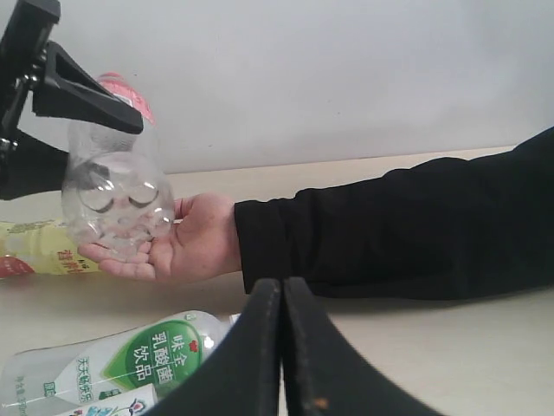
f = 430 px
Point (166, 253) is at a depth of 0.36 m.
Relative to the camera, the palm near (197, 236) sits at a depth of 0.36 m.
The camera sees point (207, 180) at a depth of 0.67 m.
